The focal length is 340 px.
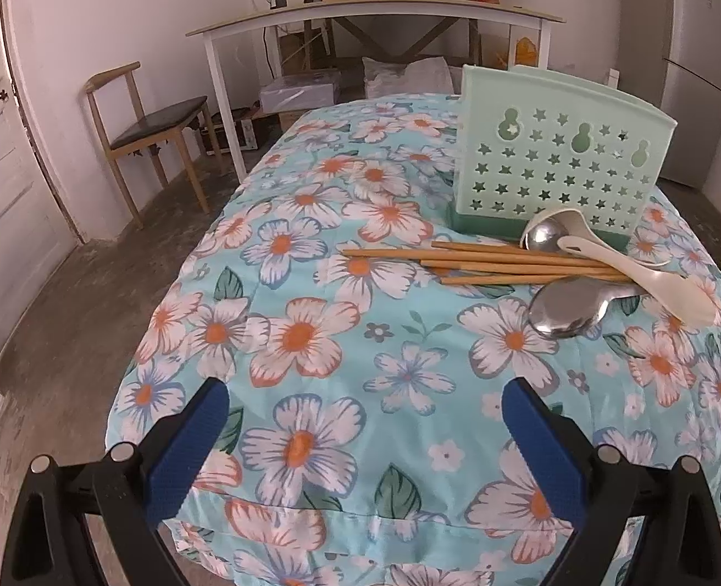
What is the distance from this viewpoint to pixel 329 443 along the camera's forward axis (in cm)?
15.6

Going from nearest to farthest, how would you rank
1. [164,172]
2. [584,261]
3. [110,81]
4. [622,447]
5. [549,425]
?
[549,425], [622,447], [584,261], [110,81], [164,172]

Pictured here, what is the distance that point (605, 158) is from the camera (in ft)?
0.62

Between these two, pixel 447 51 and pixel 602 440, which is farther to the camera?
pixel 447 51

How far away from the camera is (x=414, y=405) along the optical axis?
16.6cm

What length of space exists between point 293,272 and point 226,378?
0.09 metres

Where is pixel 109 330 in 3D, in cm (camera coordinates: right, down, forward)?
(-79.3, 11.9, 85.0)

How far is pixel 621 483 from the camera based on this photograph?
49 millimetres

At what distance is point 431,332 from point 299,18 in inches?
41.05

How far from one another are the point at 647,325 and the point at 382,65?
149.2 centimetres

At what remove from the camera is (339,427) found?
16.2 centimetres

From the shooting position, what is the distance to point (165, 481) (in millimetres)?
62

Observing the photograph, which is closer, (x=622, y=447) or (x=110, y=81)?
(x=622, y=447)

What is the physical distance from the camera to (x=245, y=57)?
1714 millimetres

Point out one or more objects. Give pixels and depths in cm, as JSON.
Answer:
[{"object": "mint-green plastic utensil caddy", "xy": [554, 162], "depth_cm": 20.7}, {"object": "cream plastic rice paddle", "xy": [653, 283], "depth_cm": 19.6}, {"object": "shiny steel ladle bowl", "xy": [546, 237], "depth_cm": 22.9}, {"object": "polished steel spoon", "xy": [571, 308], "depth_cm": 19.5}, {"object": "floral turquoise cloth", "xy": [340, 360], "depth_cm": 18.8}]

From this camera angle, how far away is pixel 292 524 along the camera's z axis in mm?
136

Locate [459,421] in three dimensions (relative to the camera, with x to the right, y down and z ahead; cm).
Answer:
(5.0, 6.5, 15.9)

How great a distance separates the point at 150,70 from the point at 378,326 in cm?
172.2
